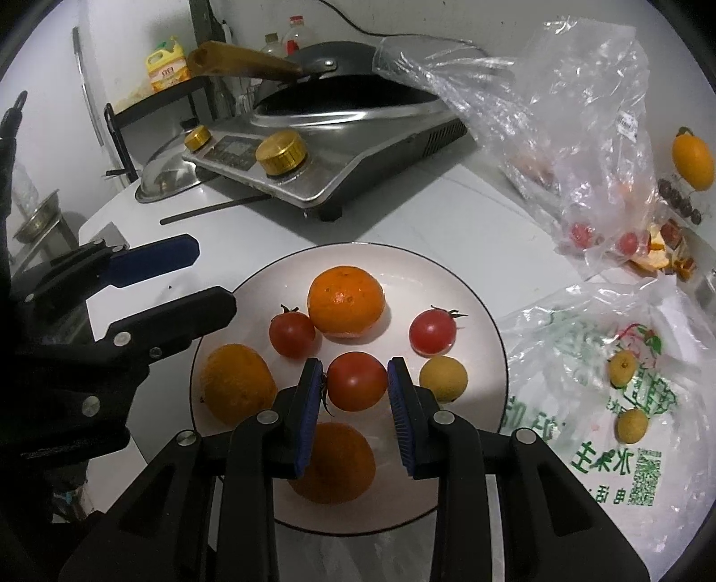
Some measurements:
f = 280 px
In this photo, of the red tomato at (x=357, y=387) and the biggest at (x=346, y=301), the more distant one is the biggest.
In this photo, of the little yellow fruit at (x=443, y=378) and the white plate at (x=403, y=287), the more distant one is the white plate.
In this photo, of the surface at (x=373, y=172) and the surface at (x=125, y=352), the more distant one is the surface at (x=373, y=172).
